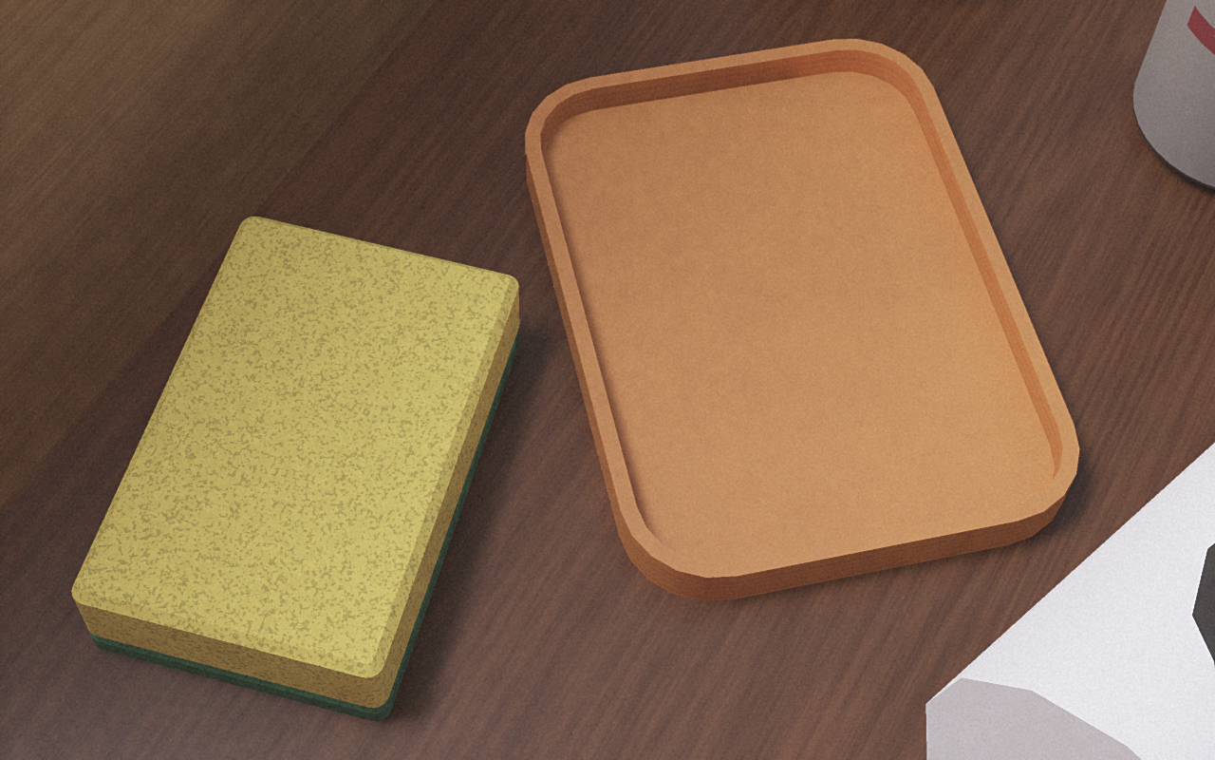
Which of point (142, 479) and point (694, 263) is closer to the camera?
point (142, 479)

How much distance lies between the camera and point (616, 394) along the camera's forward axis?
0.439 metres

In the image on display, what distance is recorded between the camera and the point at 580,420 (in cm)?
43.9

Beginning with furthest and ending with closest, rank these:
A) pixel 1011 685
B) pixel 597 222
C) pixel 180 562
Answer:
1. pixel 597 222
2. pixel 180 562
3. pixel 1011 685

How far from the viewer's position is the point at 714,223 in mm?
466

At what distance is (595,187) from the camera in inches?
18.56

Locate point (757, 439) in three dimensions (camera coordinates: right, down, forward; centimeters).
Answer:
(3.4, 1.3, 43.4)

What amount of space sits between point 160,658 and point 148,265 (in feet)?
0.692

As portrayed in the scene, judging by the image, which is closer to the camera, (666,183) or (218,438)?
(218,438)

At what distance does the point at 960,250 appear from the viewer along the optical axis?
0.464m

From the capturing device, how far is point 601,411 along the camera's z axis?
0.427m

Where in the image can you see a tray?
(792,320)

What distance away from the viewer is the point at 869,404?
0.440m

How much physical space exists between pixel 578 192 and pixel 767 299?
2.15 inches

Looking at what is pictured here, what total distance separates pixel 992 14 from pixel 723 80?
79mm

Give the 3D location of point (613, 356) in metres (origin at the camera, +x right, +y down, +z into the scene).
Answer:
(0.001, -0.005, 0.445)

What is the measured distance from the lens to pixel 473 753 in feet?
1.298
